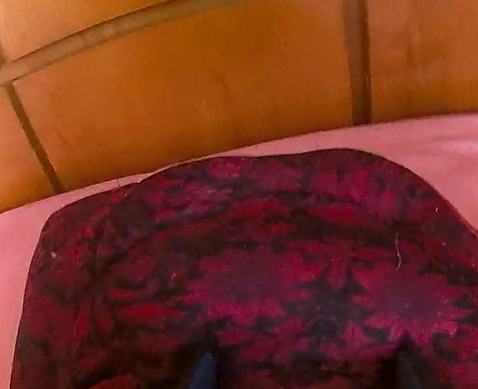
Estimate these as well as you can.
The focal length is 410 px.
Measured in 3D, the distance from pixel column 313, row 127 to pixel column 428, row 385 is 433 mm.
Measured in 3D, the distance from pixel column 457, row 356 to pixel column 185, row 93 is 414 mm.
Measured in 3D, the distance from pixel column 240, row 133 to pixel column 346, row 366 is 411 mm.
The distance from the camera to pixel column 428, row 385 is 82 mm.
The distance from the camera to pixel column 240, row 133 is 497 mm.
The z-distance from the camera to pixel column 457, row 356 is 102 mm.
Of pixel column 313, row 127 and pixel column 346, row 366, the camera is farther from pixel column 313, row 127.
